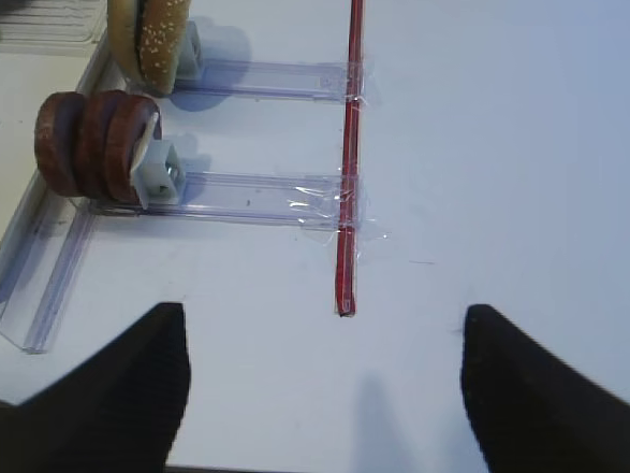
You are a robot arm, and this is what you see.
the long red strip offset from fingertips along pointing direction: 6.9 in
the long red strip L/R of the jaws: right
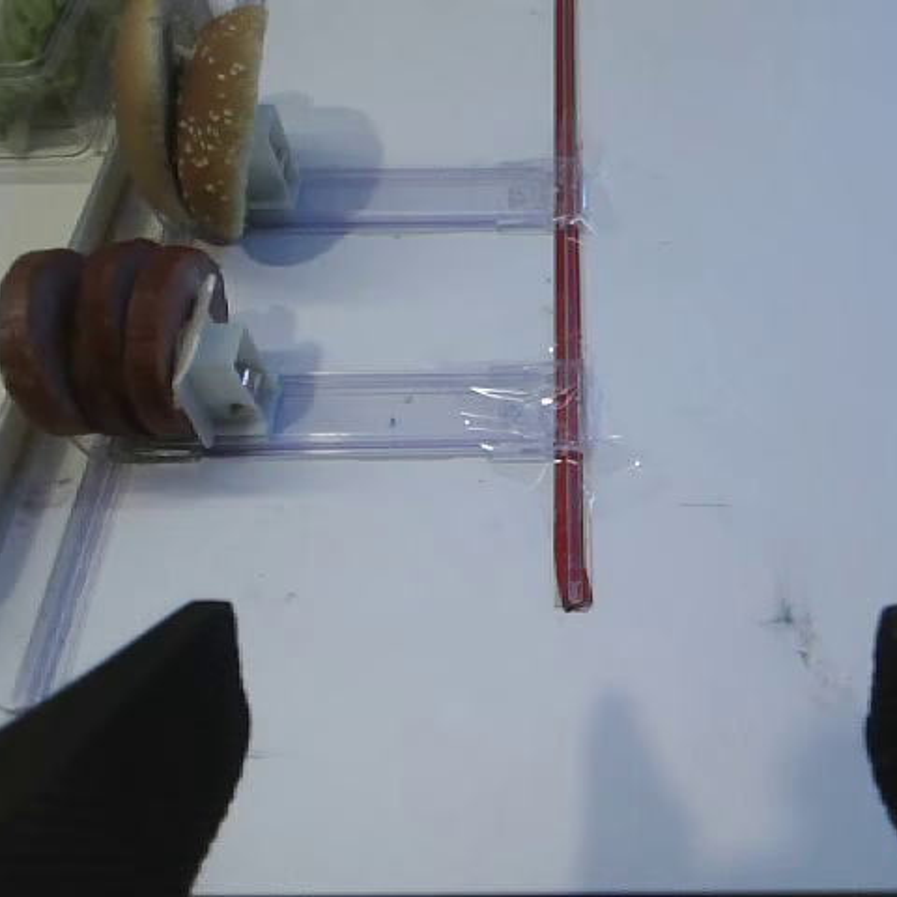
the long red strip offset from fingertips along pointing direction: 11.4 in
